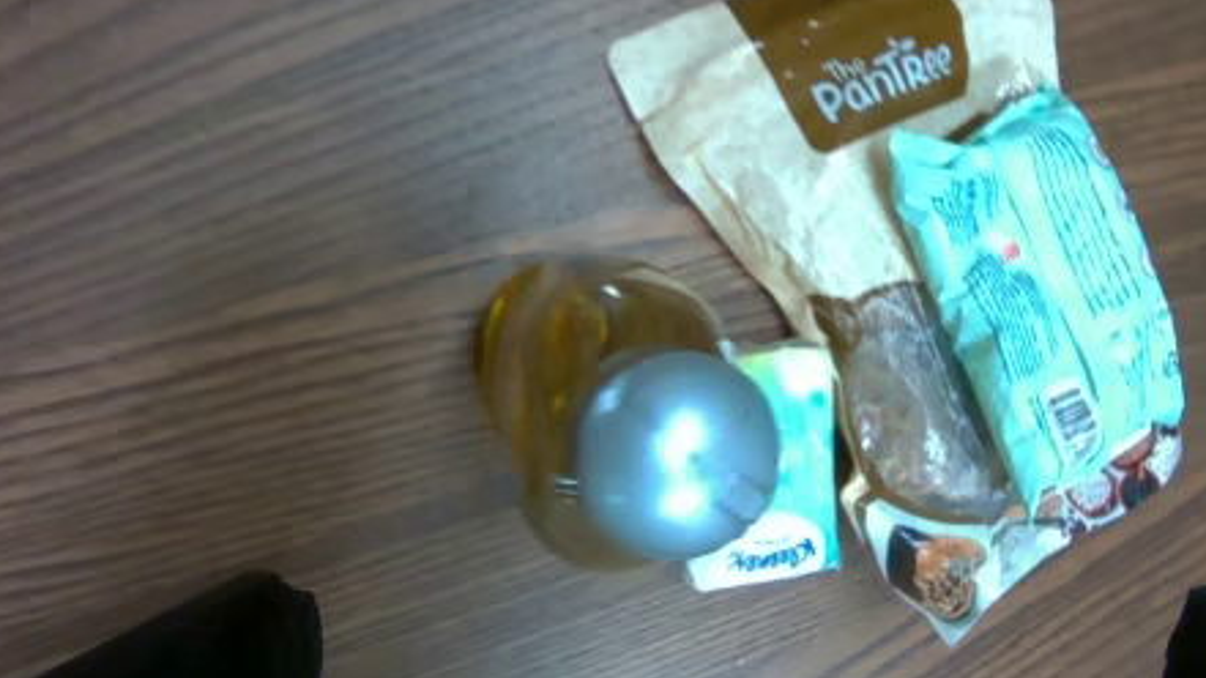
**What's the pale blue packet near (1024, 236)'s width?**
2.7 in.

